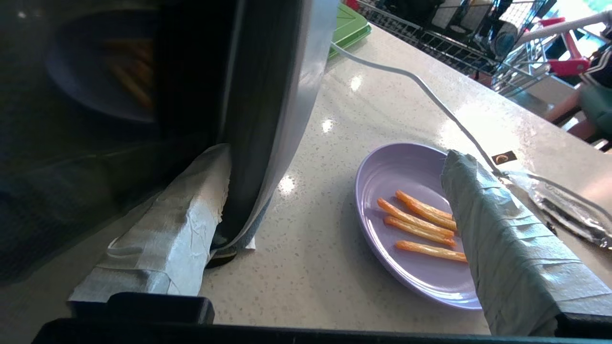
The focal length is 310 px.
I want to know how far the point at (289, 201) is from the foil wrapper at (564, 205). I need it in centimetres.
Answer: around 40.1 centimetres
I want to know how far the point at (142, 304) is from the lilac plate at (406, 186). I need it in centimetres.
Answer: around 33.9 centimetres
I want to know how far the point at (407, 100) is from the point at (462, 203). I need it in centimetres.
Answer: around 40.4 centimetres
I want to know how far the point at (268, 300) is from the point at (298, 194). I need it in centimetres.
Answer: around 11.0 centimetres
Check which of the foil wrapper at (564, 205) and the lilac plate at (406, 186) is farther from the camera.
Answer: the foil wrapper
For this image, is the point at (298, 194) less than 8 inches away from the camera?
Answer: no
